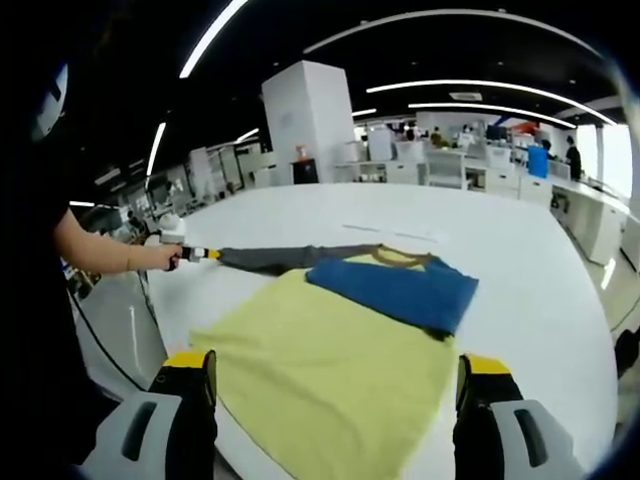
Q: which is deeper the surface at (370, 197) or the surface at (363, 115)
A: the surface at (363, 115)
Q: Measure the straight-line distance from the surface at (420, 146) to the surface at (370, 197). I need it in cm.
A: about 190.0 cm
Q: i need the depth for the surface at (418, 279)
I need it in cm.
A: about 33.7 cm
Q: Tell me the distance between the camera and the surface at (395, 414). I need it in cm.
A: about 15.2 cm
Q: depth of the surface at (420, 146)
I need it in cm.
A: about 221.4 cm
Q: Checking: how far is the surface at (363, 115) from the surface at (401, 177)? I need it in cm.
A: about 471.1 cm
